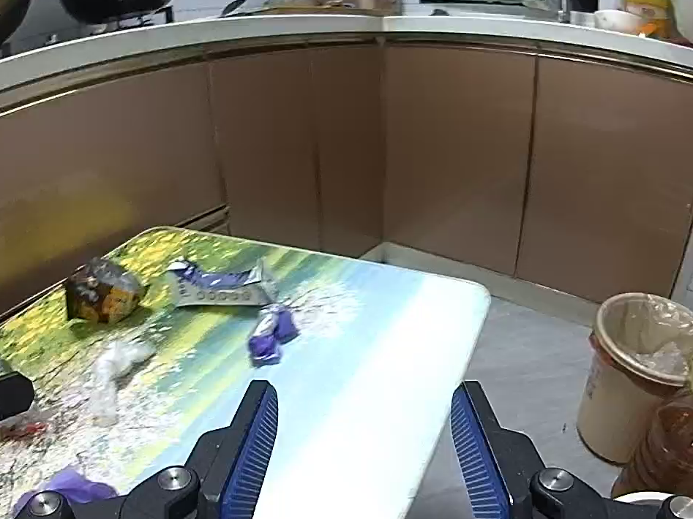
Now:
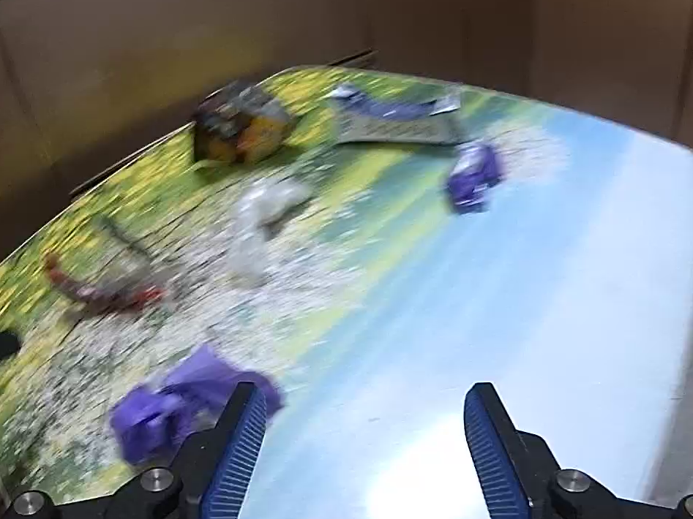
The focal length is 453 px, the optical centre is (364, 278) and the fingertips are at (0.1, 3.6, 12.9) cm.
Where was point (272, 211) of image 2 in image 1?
[121, 368]
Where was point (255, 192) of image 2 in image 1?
[109, 353]
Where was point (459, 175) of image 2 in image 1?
[257, 336]
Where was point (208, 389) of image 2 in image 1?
[77, 496]
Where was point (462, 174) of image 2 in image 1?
[259, 335]
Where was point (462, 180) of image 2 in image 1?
[259, 340]
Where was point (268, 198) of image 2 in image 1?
[118, 358]
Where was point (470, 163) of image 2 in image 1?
[267, 325]
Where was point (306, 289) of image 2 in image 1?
[144, 428]
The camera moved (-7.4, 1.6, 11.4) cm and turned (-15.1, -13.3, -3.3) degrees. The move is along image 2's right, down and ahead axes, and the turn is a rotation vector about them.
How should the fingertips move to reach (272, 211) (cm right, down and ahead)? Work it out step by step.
Same point in image 1: (121, 368)
Lens distortion: too large to triangulate
Depth ≈ 33.0 cm
Right of the camera ≈ -6.8 cm
Down from the camera ≈ -5.0 cm
From the fingertips = (right, down, depth) − fingertips = (-6.8, -5.0, 33.0) − (0.1, 3.6, 12.9) = (-6.9, -8.6, 20.1) cm
Between the fingers? no
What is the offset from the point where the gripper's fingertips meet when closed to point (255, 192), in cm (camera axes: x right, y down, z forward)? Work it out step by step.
Same point in image 1: (109, 353)
Lens distortion: too large to triangulate
Depth ≈ 32.8 cm
Right of the camera ≈ -8.2 cm
Down from the camera ≈ -6.4 cm
From the fingertips = (right, down, depth) − fingertips = (-8.2, -6.4, 32.8) − (0.1, 3.6, 12.9) = (-8.3, -10.0, 19.9) cm
Between the fingers? no
